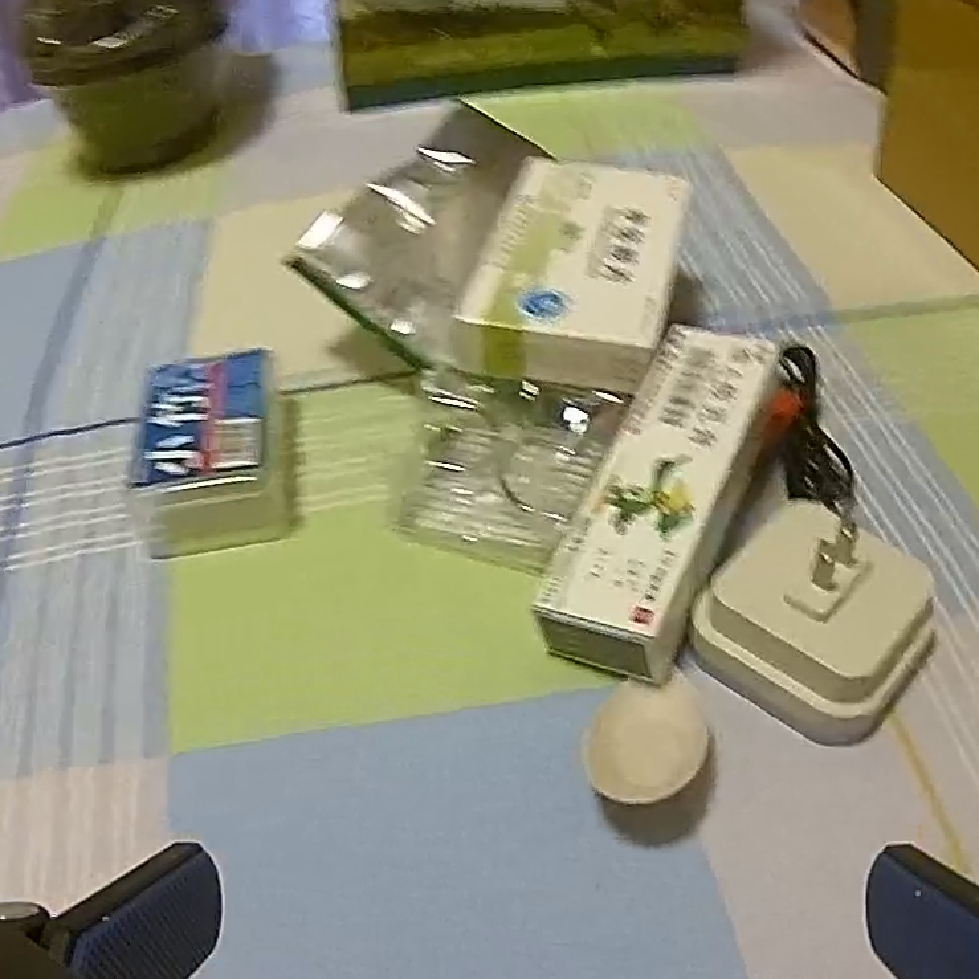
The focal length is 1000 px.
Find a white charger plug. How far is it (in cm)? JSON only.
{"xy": [818, 623], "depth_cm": 27.9}
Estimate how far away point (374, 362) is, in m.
0.41
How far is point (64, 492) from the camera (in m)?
0.36
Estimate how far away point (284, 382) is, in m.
0.40
